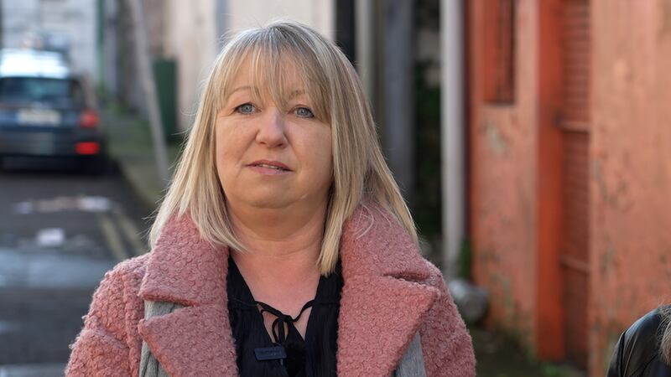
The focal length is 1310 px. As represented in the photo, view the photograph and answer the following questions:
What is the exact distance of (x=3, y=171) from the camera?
19.2m

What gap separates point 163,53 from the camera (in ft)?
98.4

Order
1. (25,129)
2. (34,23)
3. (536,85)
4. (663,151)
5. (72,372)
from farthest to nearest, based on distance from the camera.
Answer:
(34,23) → (25,129) → (536,85) → (663,151) → (72,372)

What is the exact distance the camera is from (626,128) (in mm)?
6156

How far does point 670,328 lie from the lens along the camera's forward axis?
269cm

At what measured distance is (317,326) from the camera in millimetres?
2797

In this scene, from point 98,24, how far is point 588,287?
37.1 m

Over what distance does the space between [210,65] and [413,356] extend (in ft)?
2.49

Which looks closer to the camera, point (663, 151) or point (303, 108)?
point (303, 108)

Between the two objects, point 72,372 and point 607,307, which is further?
point 607,307

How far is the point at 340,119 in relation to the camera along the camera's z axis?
2.79 m

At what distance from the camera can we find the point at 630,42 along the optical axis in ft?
20.0

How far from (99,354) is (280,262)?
46 cm

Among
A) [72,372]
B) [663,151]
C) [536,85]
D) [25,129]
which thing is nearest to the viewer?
[72,372]

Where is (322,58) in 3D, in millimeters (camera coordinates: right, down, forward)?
(-27, -275, 2771)

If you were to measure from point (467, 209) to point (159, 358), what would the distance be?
627cm

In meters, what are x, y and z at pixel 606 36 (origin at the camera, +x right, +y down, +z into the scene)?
(1.31, -0.74, 6.36)

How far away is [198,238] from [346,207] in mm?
344

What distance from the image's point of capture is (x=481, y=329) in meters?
8.43

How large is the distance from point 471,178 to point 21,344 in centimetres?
308

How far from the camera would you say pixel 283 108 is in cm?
274

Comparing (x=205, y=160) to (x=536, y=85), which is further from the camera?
(x=536, y=85)

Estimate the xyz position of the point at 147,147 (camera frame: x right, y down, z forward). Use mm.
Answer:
(-3252, -703, 22688)
